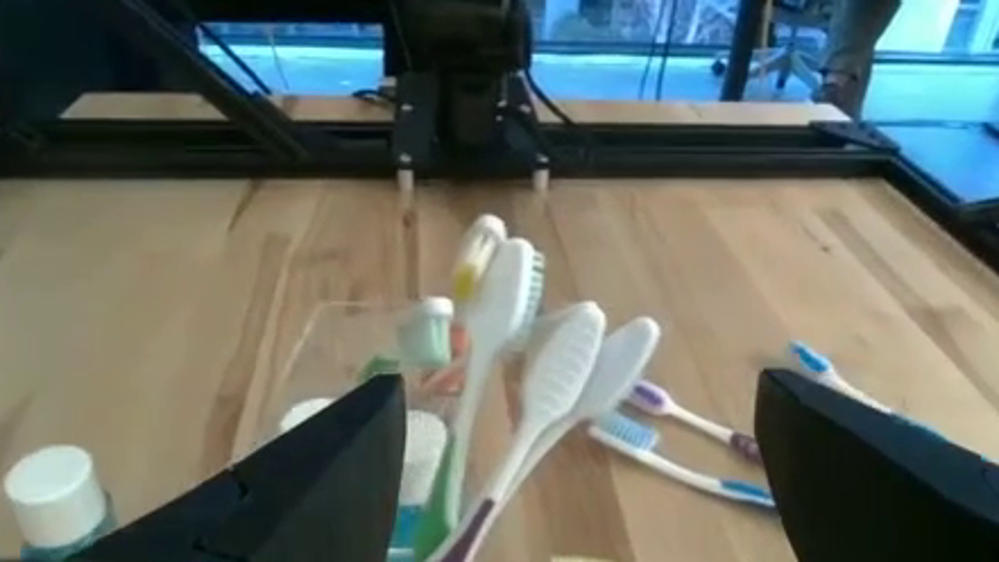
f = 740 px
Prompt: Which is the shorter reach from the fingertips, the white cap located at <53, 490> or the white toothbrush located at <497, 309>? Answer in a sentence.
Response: If you compare the white cap located at <53, 490> and the white toothbrush located at <497, 309>, the one nearest the gripper jaws is the white toothbrush.

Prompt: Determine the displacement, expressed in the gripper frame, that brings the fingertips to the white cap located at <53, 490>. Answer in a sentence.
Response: The hand-frame displacement from the fingertips to the white cap located at <53, 490> is 14.6 cm to the left, 7.6 cm down and 7.7 cm forward.

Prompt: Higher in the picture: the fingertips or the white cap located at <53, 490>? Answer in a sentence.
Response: The fingertips are higher in the picture.

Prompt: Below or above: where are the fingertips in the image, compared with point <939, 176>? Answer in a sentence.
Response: The fingertips appear below point <939, 176> in the image.

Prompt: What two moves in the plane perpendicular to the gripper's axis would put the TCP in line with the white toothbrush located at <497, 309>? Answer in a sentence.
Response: In the gripper's frame, pointing the fingers straight at the white toothbrush located at <497, 309> calls for a shift of 1.8 cm to the left and 2.0 cm down.

